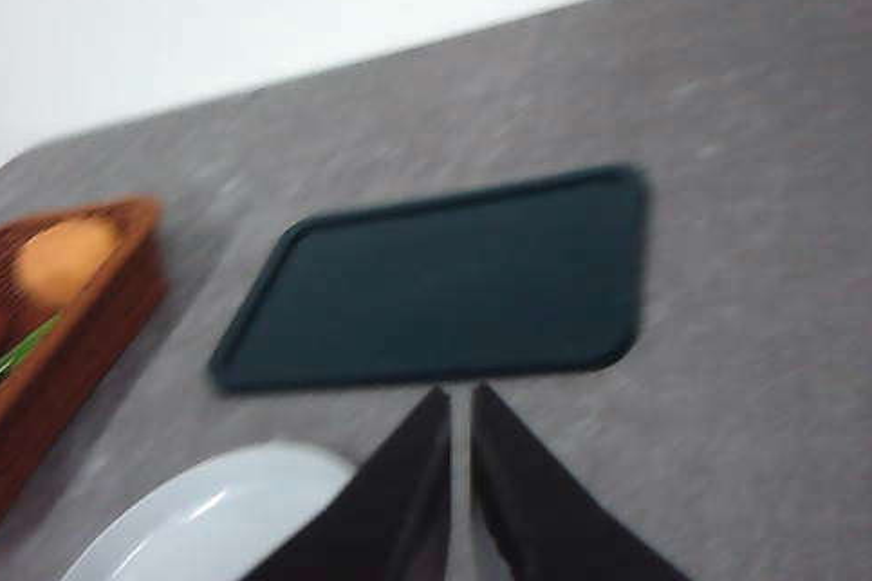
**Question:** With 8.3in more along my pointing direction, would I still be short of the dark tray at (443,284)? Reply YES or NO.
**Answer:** YES

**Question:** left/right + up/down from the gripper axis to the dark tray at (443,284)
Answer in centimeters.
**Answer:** Left 0.8cm; down 14.1cm

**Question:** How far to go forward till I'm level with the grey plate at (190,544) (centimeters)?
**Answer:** 21.2cm

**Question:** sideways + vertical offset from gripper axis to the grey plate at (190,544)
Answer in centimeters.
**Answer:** Left 13.1cm; down 22.3cm

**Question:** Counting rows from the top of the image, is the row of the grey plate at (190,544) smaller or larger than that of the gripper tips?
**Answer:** Larger

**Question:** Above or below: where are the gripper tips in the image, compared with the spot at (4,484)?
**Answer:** Above

